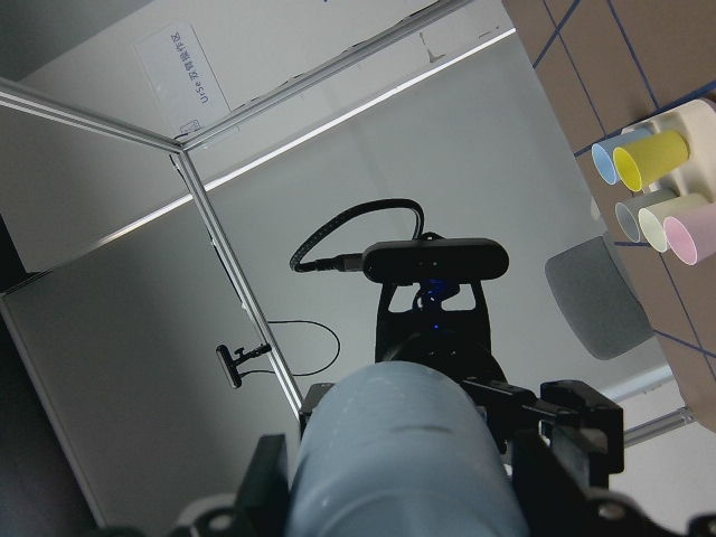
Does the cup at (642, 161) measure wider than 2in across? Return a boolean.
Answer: True
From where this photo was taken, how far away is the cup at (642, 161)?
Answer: Around 30.7in.
